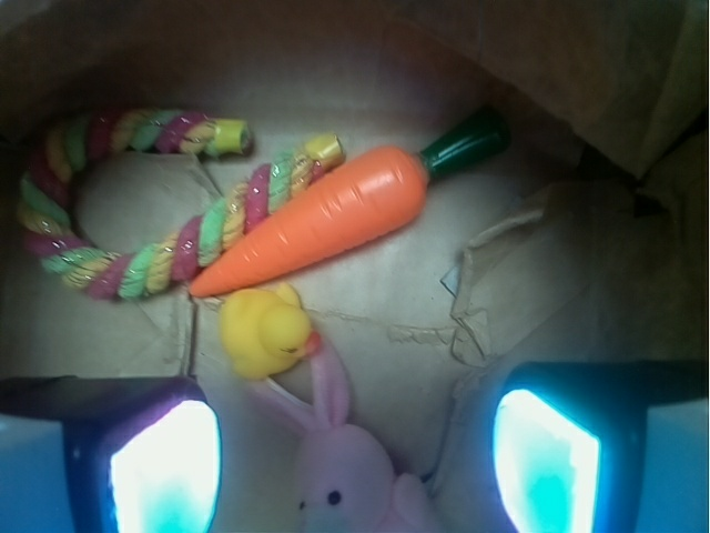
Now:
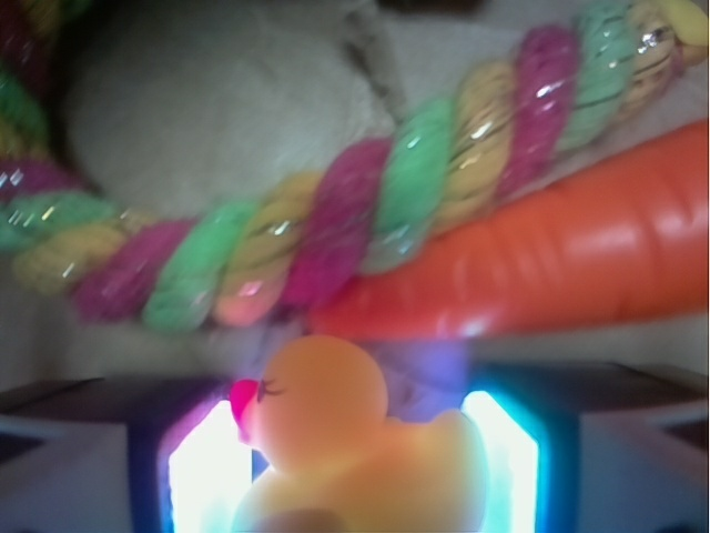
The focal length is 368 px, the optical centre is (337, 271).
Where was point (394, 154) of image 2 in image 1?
[203, 220]
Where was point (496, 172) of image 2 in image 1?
[240, 222]
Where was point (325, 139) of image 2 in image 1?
[191, 215]
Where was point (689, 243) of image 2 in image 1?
[299, 237]
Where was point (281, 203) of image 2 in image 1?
[167, 241]
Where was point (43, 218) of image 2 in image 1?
[76, 257]
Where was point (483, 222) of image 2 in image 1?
[240, 240]
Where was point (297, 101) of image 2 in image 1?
[179, 200]
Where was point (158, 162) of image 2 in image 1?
[122, 231]
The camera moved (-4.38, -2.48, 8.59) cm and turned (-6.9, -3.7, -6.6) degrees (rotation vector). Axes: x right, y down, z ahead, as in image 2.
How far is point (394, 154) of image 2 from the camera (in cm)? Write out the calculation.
In image 1: (203, 220)
Lens distortion: small
With the camera's turn undone = (203, 220) rotated by (6.9, 3.7, 6.6) degrees = (235, 162)
Disparity in x = 235 - 394 = -159 px
Pixels from centre = 235 - 337 = -102 px
Depth = (focal length × move right - pixels from centre × move ahead) / disparity = (368 × (-4.38) - (-102) × 8.59) / (-159) = (-1611.84 - (-876.18)) / (-159) = -735.66 / (-159) = 4.6 cm
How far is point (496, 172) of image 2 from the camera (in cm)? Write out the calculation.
In image 1: (240, 222)
Lens distortion: small
With the camera's turn undone = (240, 222) rotated by (6.9, 3.7, 6.6) degrees = (272, 167)
Disparity in x = 272 - 496 = -224 px
Pixels from centre = 272 - 337 = -65 px
Depth = (focal length × move right - pixels from centre × move ahead) / disparity = (368 × (-4.38) - (-65) × 8.59) / (-224) = (-1611.84 - (-558.35)) / (-224) = -1053.49 / (-224) = 4.7 cm
